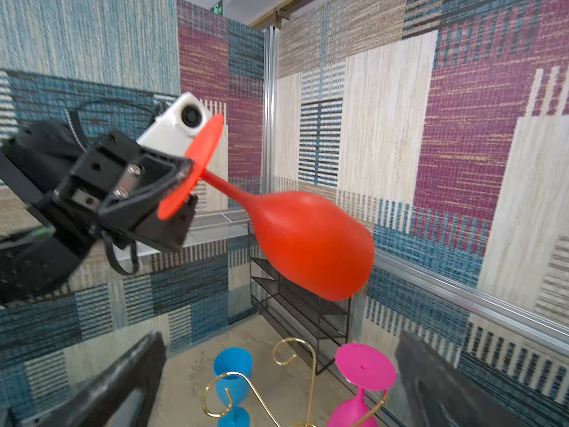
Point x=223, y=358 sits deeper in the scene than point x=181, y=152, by 303 millimeters.
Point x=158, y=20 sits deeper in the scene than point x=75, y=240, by 330 millimeters.
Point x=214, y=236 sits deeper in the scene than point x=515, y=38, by 355 millimeters.
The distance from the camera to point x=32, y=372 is 586 millimeters.
